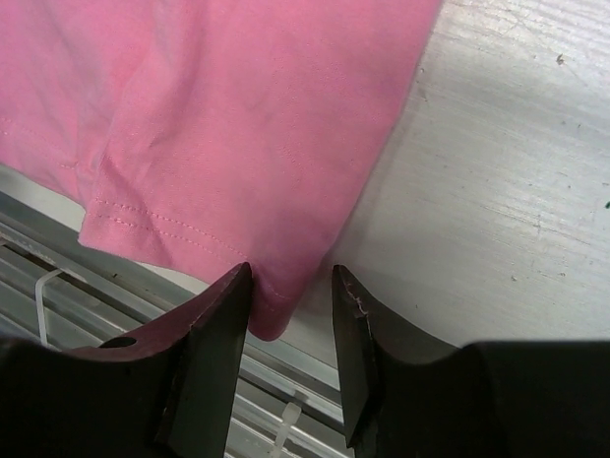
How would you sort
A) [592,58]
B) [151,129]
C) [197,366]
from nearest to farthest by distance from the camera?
[197,366] < [592,58] < [151,129]

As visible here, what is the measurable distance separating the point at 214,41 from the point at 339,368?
0.12 metres

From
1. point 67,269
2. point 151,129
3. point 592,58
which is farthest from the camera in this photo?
point 67,269

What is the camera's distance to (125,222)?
0.501 feet

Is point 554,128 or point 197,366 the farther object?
point 554,128

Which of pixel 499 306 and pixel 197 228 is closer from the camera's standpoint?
pixel 499 306

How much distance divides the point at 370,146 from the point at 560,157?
0.06 metres

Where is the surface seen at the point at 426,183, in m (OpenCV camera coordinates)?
(0.040, -0.015, 0.126)

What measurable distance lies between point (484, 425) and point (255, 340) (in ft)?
0.51

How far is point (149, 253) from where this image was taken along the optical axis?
15.8 cm

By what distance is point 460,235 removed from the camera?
0.416 feet

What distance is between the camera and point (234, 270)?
0.14 m

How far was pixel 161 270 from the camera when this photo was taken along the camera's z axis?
18.9cm

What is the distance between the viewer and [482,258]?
127mm

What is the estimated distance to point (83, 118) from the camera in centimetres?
16.2

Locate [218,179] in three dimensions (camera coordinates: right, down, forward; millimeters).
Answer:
(-33, -19, 148)

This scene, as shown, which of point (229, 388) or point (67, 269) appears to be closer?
point (229, 388)

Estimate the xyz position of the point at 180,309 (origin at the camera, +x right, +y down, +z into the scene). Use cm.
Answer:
(-3.2, 2.1, 9.8)

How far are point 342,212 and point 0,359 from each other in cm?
11.3

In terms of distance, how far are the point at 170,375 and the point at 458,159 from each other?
101 millimetres

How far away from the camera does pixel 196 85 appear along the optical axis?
5.46 inches

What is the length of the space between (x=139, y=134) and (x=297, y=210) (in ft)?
0.21

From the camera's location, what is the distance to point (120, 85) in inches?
5.84
